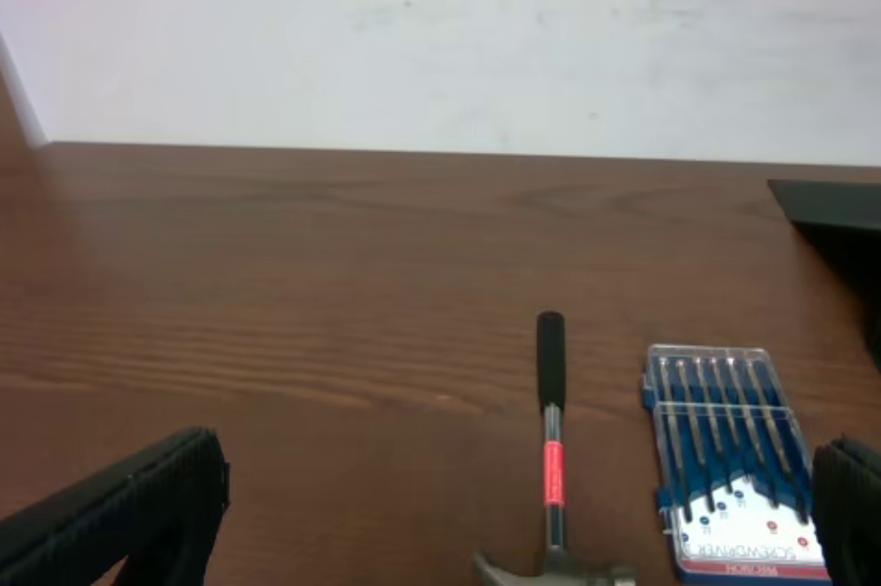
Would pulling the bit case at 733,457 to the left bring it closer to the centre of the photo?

Yes.

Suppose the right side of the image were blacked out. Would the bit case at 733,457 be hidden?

Yes.

